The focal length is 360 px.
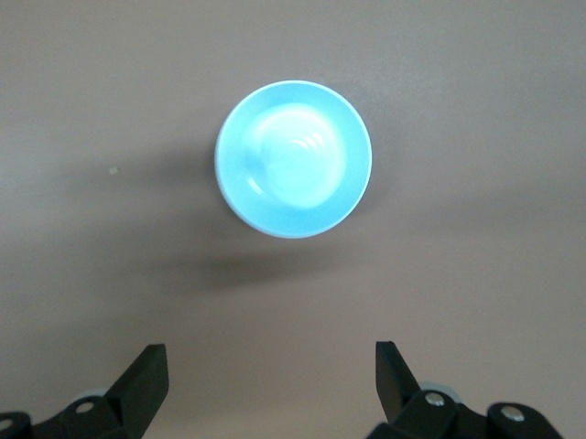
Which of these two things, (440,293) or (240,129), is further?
(440,293)

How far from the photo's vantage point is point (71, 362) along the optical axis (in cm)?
35.2

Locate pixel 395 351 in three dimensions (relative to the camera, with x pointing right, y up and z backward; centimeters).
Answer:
(3.9, -5.1, -13.7)

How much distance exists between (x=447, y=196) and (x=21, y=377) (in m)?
0.455

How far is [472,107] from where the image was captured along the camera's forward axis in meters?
0.311

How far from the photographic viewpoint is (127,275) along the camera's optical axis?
1.096ft

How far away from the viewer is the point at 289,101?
0.975 feet

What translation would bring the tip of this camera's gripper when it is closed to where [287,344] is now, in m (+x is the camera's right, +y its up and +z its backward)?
(0.003, -0.064, -0.192)

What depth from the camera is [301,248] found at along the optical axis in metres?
0.335

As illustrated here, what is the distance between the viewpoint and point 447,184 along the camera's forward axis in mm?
325

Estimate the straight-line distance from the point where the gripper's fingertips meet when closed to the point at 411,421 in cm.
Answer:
8.2

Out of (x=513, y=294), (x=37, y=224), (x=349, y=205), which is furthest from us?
(x=513, y=294)

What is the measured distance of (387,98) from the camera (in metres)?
0.307

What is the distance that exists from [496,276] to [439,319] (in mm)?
70

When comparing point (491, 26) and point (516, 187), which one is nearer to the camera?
point (491, 26)

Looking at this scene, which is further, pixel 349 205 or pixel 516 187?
pixel 516 187

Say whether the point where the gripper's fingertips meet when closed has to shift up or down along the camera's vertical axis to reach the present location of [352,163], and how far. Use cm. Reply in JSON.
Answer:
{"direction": "up", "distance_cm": 10.9}

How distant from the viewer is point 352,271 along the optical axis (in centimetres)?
34.1

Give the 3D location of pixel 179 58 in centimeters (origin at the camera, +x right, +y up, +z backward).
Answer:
(-9.6, 13.6, -29.4)

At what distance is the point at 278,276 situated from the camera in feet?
1.116

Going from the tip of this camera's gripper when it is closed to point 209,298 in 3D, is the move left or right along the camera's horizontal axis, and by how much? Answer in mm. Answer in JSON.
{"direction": "left", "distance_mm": 72}

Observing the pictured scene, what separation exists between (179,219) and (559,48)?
0.365m

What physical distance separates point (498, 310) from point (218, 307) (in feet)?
0.919

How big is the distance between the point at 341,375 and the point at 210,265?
17.7cm

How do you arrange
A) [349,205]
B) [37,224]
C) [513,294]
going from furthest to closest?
[513,294] → [37,224] → [349,205]

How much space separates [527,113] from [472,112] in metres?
0.051

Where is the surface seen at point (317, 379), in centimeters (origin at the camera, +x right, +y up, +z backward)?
(2.3, -16.4, -36.5)
